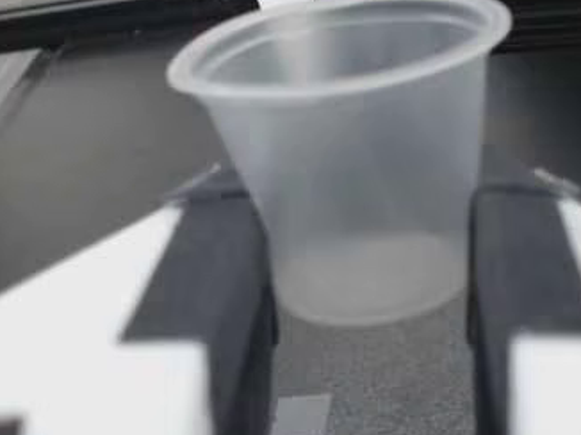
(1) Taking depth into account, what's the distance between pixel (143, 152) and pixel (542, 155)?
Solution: About 199 mm
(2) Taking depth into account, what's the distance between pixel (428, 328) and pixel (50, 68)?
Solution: About 363 mm
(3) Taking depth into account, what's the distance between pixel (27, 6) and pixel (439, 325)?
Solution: About 435 mm
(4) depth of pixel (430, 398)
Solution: About 370 mm
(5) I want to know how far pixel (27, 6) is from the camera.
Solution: About 733 mm
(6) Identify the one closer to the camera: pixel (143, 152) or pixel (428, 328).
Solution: Pixel (428, 328)
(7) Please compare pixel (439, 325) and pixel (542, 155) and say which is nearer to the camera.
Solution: Pixel (439, 325)
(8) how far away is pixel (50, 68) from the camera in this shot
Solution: About 681 mm
